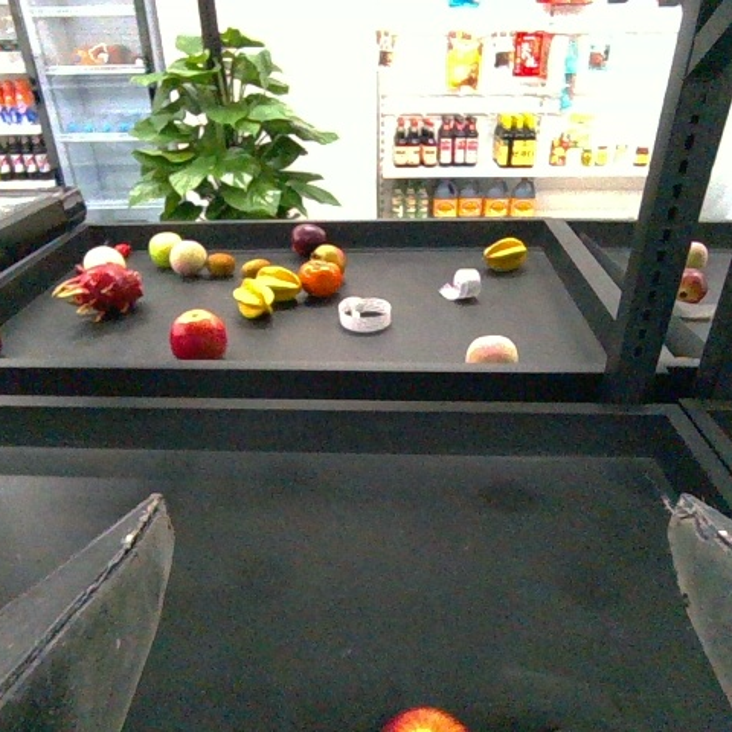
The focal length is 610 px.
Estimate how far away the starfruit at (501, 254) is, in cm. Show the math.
Actual size: about 9.2 cm
Edge pixels: (484, 254), (526, 254)
Size in the image = 526 - 484 = 42 px
Depth = focal length * actual size / size in the image = 610 * 9.2 / 42 = 133.6 cm
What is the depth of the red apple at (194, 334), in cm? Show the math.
Actual size: about 9.5 cm
Edge pixels: (170, 334), (226, 334)
Size in the image = 226 - 170 = 56 px
Depth = focal length * actual size / size in the image = 610 * 9.5 / 56 = 103.5 cm
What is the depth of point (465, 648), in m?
0.573
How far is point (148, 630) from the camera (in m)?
0.089
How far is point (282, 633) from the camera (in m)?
0.589
